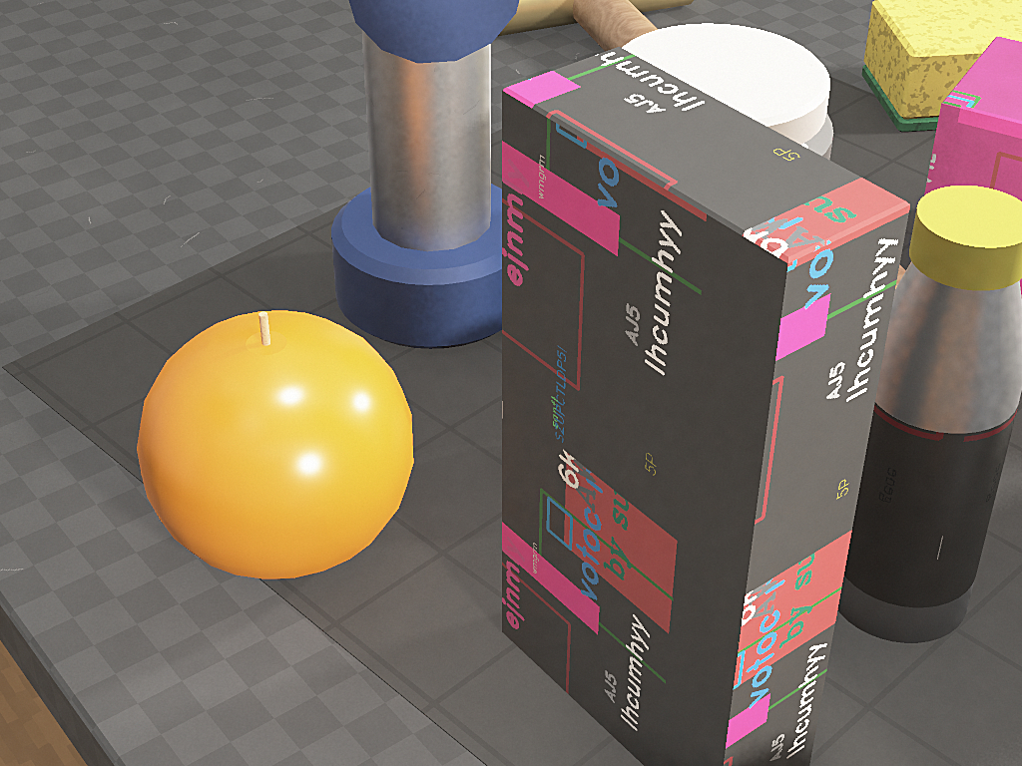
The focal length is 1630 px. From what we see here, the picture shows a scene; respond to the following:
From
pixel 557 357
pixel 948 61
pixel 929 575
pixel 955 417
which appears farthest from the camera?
pixel 948 61

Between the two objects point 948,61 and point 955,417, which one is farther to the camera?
point 948,61

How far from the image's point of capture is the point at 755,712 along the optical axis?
407mm

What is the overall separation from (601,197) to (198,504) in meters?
0.166

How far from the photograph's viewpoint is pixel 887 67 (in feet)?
2.402

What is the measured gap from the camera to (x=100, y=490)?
535 mm

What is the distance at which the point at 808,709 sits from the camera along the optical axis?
16.77 inches

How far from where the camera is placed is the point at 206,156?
708mm

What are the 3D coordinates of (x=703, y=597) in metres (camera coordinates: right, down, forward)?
(0.046, 0.051, 0.388)

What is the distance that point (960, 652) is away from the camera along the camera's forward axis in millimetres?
479

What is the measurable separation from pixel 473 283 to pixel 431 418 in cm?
5.2

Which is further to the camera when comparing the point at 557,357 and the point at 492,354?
the point at 492,354

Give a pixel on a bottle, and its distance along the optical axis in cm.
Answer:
(939,419), 43.0 cm

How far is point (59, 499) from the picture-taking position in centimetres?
53.1

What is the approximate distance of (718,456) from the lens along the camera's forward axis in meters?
0.361

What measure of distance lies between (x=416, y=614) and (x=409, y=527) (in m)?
0.039

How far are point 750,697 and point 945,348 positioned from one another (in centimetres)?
10.4

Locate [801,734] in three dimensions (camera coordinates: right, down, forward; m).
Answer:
(0.077, 0.093, 0.431)
